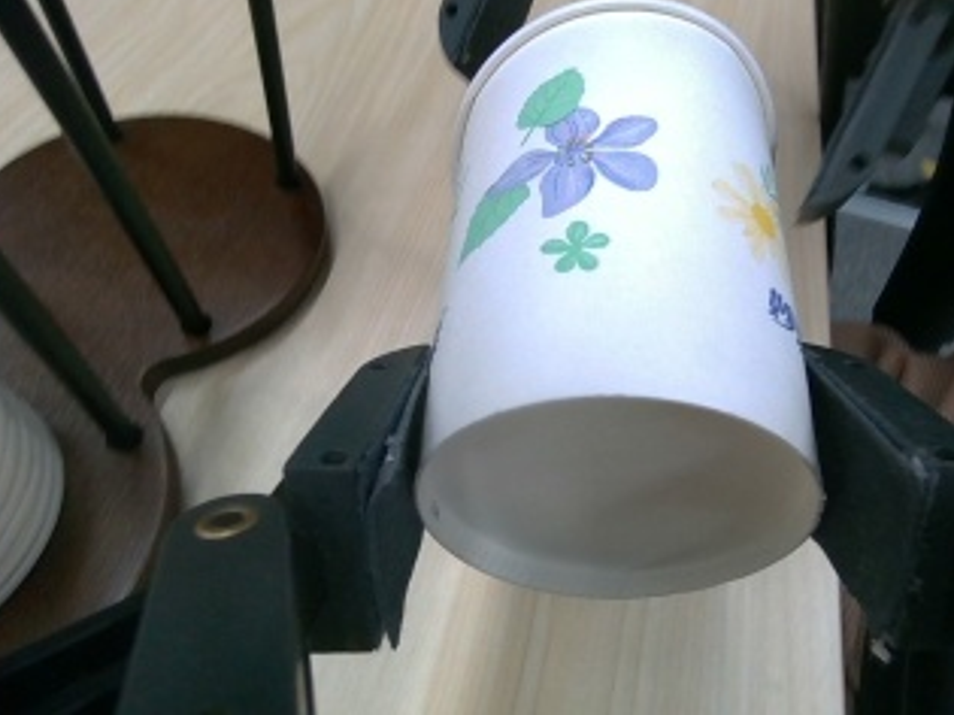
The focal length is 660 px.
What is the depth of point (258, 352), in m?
0.203
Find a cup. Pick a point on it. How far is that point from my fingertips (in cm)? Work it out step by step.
Where the fingertips would meet: pixel (604, 395), depth: about 11.4 cm
Cup: pixel (619, 337), depth: about 6.7 cm
Ahead = object depth - fingertip depth = 6.7 - 11.4 = -4.7 cm
Right of the fingertips: about -0.2 cm
Down from the fingertips: about -0.9 cm
Straight-line distance = sqrt(ahead^2 + right^2 + down^2) = sqrt((-4.7)^2 + (-0.2)^2 + (-0.9)^2) = 4.8 cm
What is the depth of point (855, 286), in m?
1.219
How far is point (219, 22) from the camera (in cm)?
28.9
